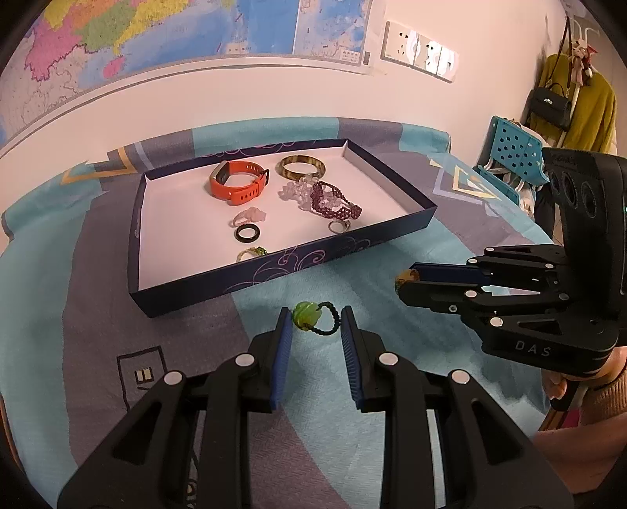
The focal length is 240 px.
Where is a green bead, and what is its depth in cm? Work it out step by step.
Pixel: (305, 315)
Endpoints: (298, 327), (313, 302)
Size in pixels = sqrt((313 - 298)^2 + (327 - 302)^2) = 29 px
Actual size: about 1.5 cm
Depth = focal length * actual size / size in pixels = 240 * 1.5 / 29 = 12.4 cm
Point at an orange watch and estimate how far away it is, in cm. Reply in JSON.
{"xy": [236, 195], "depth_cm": 23.0}
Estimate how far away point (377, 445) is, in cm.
10.8
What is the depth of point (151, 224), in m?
0.21
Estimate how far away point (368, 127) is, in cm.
42.6
